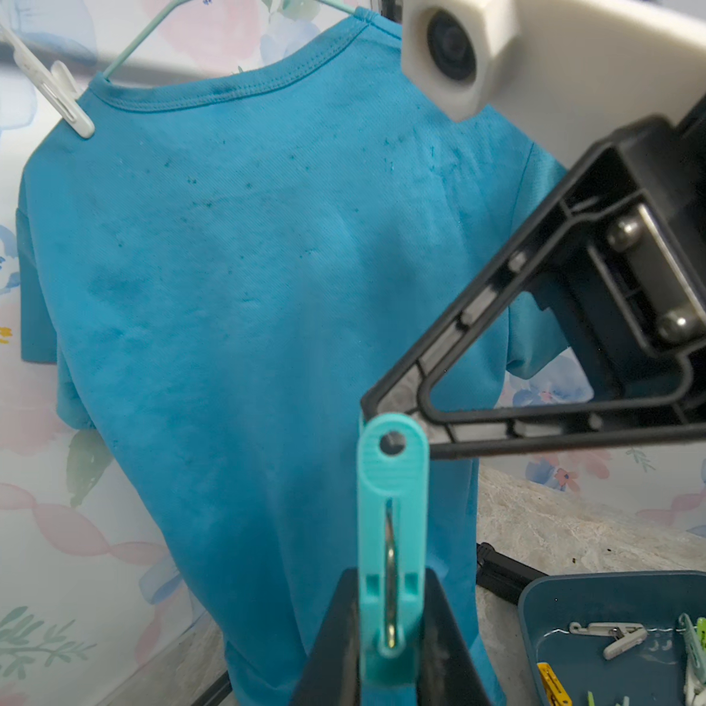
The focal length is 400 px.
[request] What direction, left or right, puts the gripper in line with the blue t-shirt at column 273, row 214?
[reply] The answer is left.
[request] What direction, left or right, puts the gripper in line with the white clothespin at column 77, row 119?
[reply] The answer is left.
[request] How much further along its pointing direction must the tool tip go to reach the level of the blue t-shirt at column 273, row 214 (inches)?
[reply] Around 9.3 inches to go.
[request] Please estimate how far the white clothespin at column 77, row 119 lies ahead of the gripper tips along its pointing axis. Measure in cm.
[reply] It's 27.1 centimetres.
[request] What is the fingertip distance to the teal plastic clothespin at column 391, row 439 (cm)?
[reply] Approximately 4.1 centimetres.
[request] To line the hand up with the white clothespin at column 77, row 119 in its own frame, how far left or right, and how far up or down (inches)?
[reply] Shift 9.0 inches to the left and 4.1 inches up.
